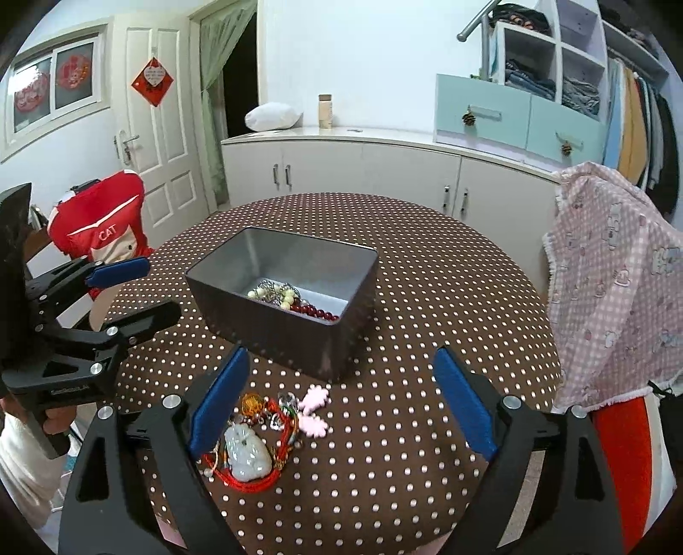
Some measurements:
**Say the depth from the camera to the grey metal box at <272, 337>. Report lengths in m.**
0.182 m

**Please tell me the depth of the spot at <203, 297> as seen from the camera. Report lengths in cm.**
19.4 cm

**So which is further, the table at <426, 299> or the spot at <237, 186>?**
the spot at <237, 186>

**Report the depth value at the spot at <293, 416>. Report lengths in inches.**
6.3 in

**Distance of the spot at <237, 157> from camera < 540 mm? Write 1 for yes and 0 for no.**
0

